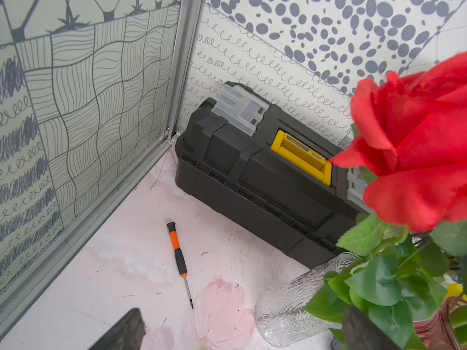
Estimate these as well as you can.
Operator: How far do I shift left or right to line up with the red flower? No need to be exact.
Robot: right 8 cm
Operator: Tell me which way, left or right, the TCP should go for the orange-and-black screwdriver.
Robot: left
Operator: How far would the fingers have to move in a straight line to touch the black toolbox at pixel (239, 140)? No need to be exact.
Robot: about 30 cm
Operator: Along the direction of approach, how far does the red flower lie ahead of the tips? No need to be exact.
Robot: about 3 cm
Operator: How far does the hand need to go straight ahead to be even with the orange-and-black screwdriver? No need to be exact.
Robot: about 22 cm
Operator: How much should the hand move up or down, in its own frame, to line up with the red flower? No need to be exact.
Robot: up 7 cm
